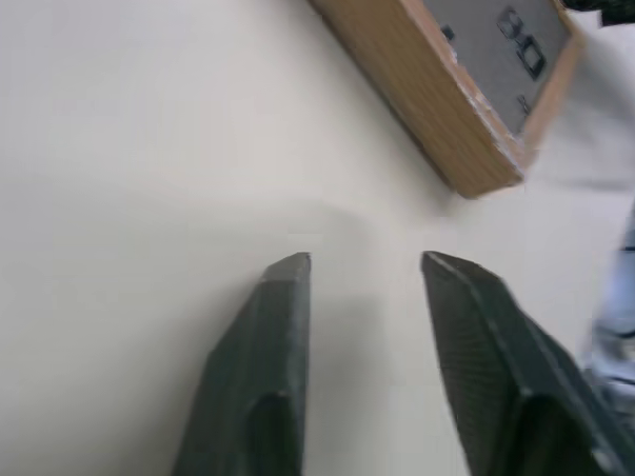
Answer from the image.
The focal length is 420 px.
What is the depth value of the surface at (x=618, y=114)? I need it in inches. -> 9.4 inches.
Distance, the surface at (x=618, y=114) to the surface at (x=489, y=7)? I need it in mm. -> Straight line: 150 millimeters.
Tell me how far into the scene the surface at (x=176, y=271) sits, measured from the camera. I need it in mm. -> The camera is 89 millimeters from the surface at (x=176, y=271).
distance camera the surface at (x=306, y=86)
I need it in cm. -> That's 12.2 centimeters.
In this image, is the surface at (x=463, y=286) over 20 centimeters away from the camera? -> no
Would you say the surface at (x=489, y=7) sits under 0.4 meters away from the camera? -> yes
